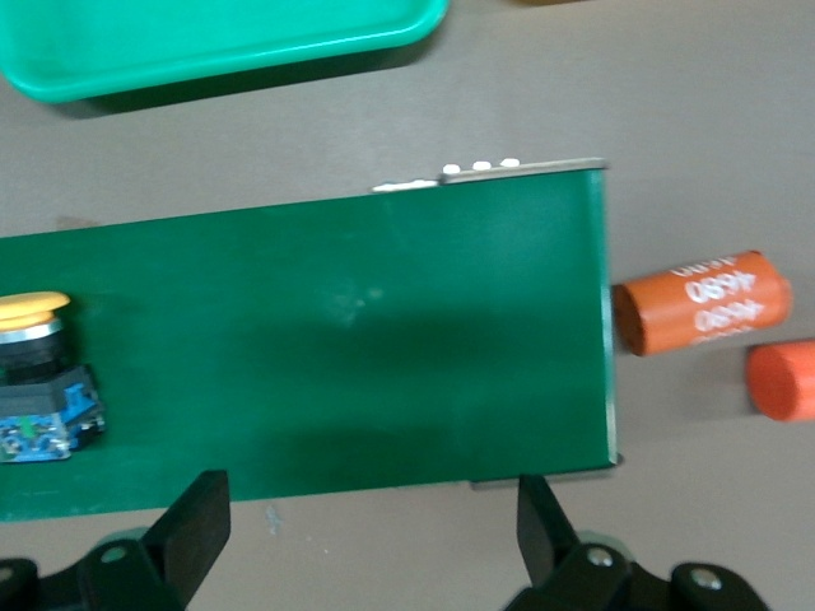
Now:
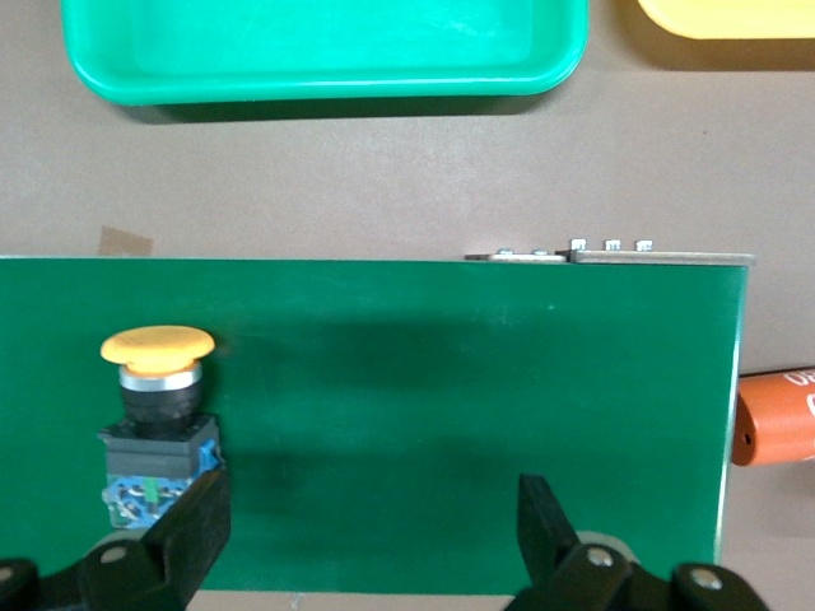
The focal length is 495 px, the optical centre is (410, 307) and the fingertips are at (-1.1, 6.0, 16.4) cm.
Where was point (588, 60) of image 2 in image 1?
[462, 6]
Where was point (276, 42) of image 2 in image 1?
[182, 30]
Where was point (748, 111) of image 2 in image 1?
[614, 34]
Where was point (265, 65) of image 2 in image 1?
[175, 52]
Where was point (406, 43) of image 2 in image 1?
[297, 15]
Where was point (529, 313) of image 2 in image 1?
[401, 236]
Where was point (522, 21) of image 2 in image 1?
out of view
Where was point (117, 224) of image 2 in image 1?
[70, 212]
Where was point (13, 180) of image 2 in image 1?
out of view
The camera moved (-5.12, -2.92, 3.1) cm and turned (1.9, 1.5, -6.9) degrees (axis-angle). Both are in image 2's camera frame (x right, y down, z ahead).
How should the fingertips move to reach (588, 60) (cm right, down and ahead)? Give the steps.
Same point in image 1: (462, 6)
Lens distortion: small
Without the rotation = (462, 6) rotated by (-1.9, -1.5, 6.9) degrees = (482, 36)
Parallax in x = 482 - 588 = -106 px
Pixels from centre = 482 - 410 = 72 px
Depth = (focal length × move right - pixels from centre × move ahead) / parallax = (495 × (-5.12) - 72 × 3.1) / (-106) = (-2534.4 - 223.2) / (-106) = -2757.6 / (-106) = 26.0 cm
Right of the camera ≈ 9.5 cm
Down from the camera ≈ -13.2 cm
From the fingertips = (right, down, depth) - fingertips = (9.5, -13.2, 26.0) - (-1.1, 6.0, 16.4) = (10.6, -19.2, 9.6) cm
Between the fingers? no
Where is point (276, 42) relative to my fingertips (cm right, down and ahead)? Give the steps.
Same point in image 1: (182, 30)
Lens distortion: small
Without the rotation = (182, 30) rotated by (-1.9, -1.5, 6.9) degrees = (204, 22)
Parallax in x = 204 - 276 = -72 px
Pixels from centre = 204 - 410 = -206 px
Depth = (focal length × move right - pixels from centre × move ahead) / parallax = (495 × (-5.12) - (-206) × 3.1) / (-72) = (-2534.4 - (-638.6)) / (-72) = -1895.8 / (-72) = 26.3 cm
Right of the camera ≈ -7.2 cm
Down from the camera ≈ -14.3 cm
From the fingertips = (right, down, depth) - fingertips = (-7.2, -14.3, 26.3) - (-1.1, 6.0, 16.4) = (-6.1, -20.3, 9.9) cm
Between the fingers? no
